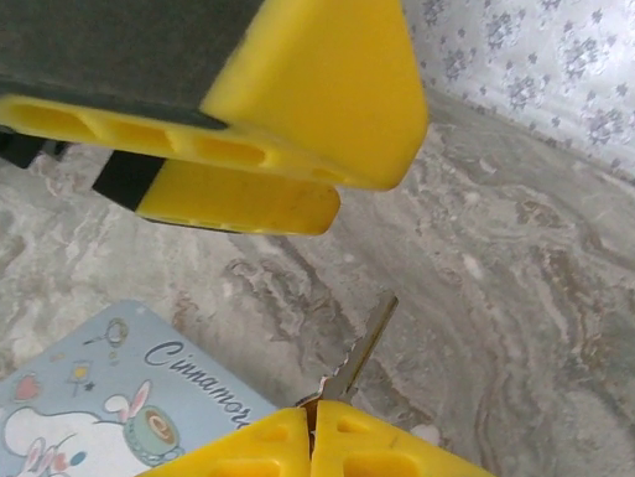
### depth from camera for pixel x=384, y=356
Round it. Tell me briefly.
Approximately 15 inches.

### Estimate depth: pixel x=66, y=53. Round it. Answer in a sentence.
It's roughly 2 inches from the lens.

### How far from the camera would you say pixel x=608, y=306 is? Round it. Tell me briefly.
16 inches.

### Any idea how far pixel x=469, y=288 is from pixel x=66, y=53? Round it. Tell me briefly.
Roughly 16 inches.

